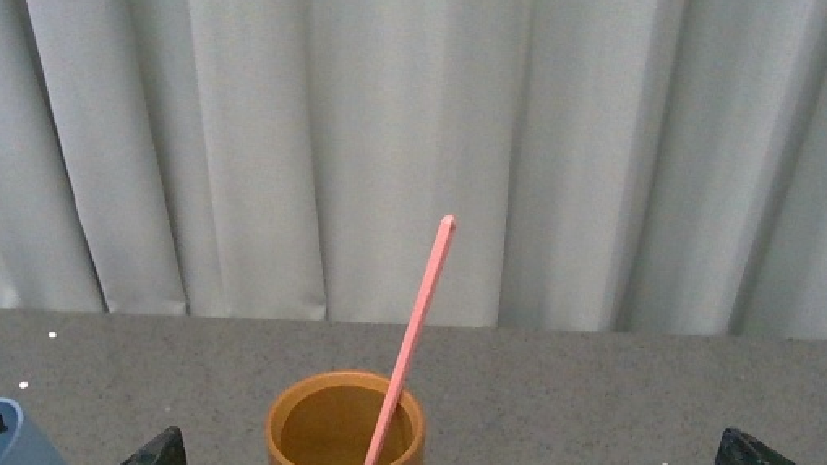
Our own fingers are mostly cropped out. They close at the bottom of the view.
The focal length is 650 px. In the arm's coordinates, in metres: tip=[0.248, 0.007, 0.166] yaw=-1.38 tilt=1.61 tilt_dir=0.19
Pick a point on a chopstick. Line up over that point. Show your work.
Chopstick: pixel (407, 342)
Spot straight below the gripper: below the image
Gap right in the image ~ 0.000 m
Gap up in the image ~ 0.211 m
Image right, in the arm's axes = (cos(yaw), sin(yaw)) = (cos(-1.38), sin(-1.38)) = (0.190, -0.982)
Image up, in the arm's axes = (-sin(yaw), cos(yaw)) = (0.982, 0.190)
Move = gap right * image right + gap up * image up = 0.000 * (0.190, -0.982) + 0.211 * (0.982, 0.190) = (0.207, 0.040) m
New position = tip + move = (0.248, 0.007) + (0.207, 0.040) = (0.455, 0.047) m
Distance to move = sqrt(0.207**2 + 0.040**2) = 0.211 m
Lined up to begin with (within 0.02 m)? 0.211 >= 0.02, so no
